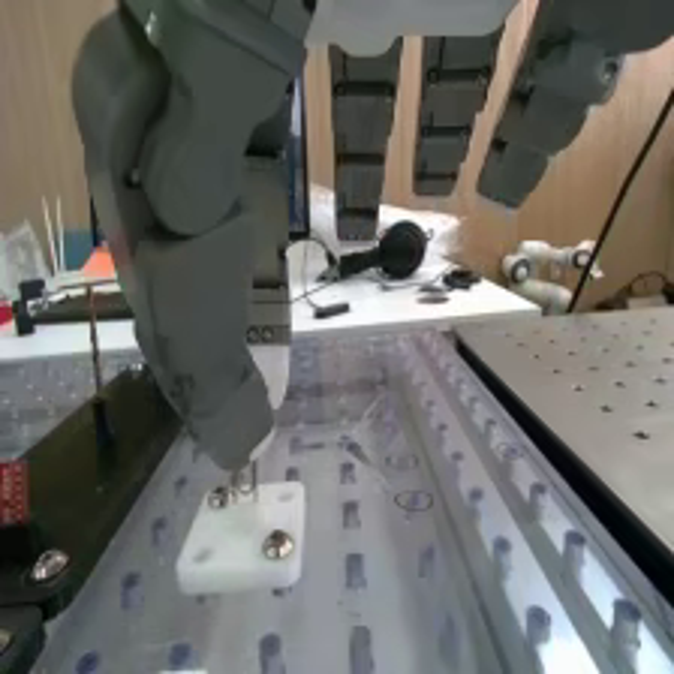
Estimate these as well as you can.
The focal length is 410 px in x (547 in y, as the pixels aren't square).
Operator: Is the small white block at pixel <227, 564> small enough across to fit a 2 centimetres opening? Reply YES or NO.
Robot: NO
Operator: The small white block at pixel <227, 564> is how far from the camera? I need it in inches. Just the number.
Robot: 5.2
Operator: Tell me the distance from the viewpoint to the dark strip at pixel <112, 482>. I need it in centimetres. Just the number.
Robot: 17.2
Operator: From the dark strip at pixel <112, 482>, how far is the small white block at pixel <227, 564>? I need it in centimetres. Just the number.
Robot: 7.3
